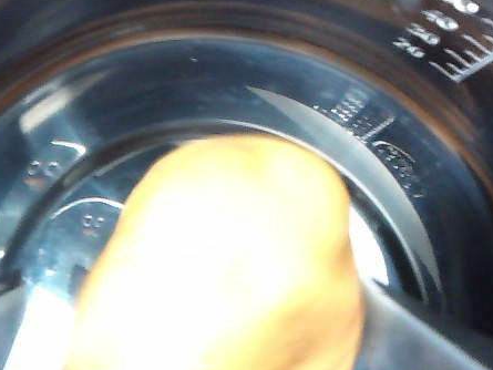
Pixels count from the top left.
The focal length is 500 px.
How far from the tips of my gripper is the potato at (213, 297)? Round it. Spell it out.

four centimetres

